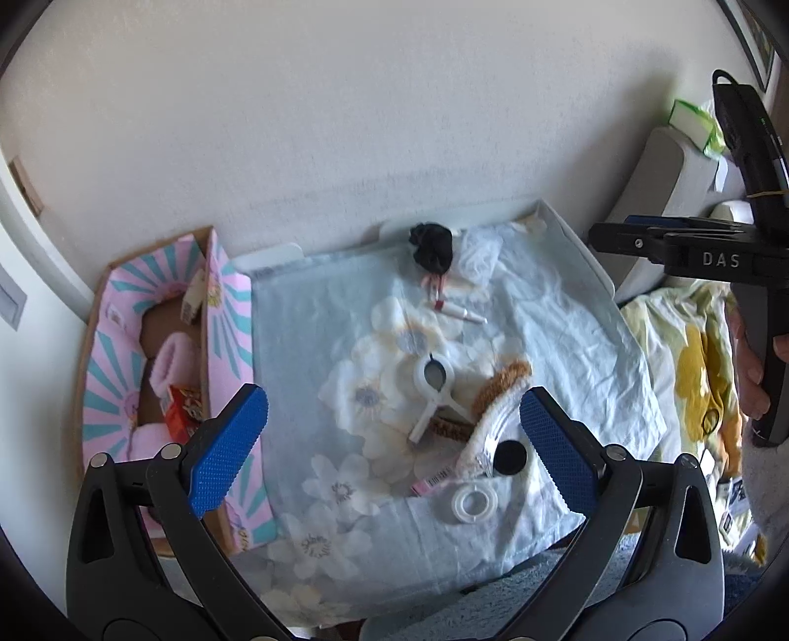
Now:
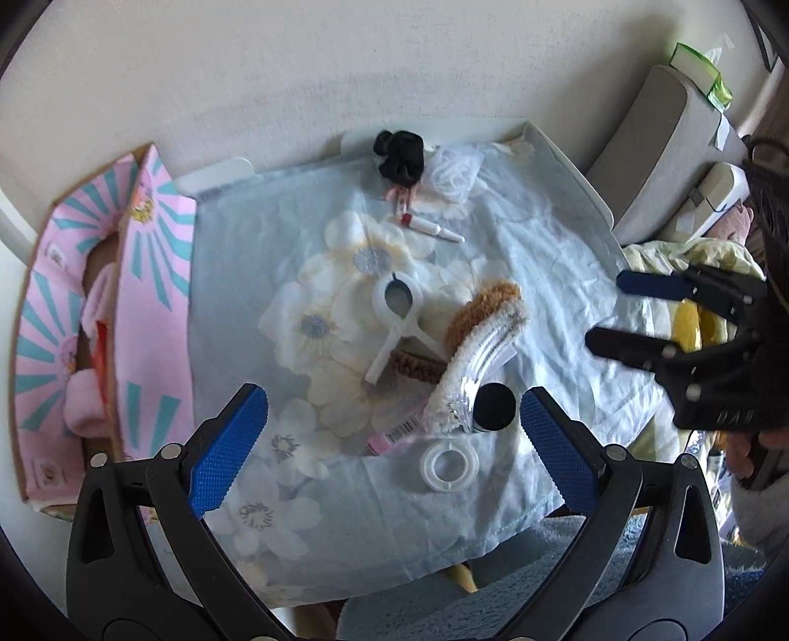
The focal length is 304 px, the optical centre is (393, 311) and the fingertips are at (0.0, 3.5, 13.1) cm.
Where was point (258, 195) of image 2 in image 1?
[308, 278]
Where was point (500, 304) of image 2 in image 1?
[515, 380]
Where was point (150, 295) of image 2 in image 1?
[226, 369]
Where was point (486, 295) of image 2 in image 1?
[504, 373]
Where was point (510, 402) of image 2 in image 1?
[522, 453]
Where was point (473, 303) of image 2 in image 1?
[494, 379]
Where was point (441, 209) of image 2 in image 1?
[467, 292]
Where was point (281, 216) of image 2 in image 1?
[331, 300]
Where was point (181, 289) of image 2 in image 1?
[246, 360]
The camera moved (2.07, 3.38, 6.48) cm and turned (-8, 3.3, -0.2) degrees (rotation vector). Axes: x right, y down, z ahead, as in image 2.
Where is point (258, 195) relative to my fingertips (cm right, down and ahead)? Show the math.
Same point in image 1: (308, 278)
Lens distortion: too large to triangulate
Depth: about 28.6 cm
Right of the camera: about -14.5 cm
Down from the camera: about -12.3 cm
Offset = (right, down, depth) - fingertips = (-14.5, -12.3, 28.6) - (0.0, 3.5, 13.1) = (-14.5, -15.8, 15.5) cm
If I closed now, would that point be between the fingertips? no
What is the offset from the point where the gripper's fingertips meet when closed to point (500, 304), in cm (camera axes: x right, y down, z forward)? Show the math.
Same point in image 1: (515, 380)
Lens distortion: too large to triangulate
Depth: about 21.8 cm
Right of the camera: about 8.1 cm
Down from the camera: about -0.5 cm
Offset = (right, down, depth) - fingertips = (8.1, -0.5, 21.8) - (0.0, 3.5, 13.1) = (8.1, -4.0, 8.7) cm
If I closed now, would that point be between the fingertips? no
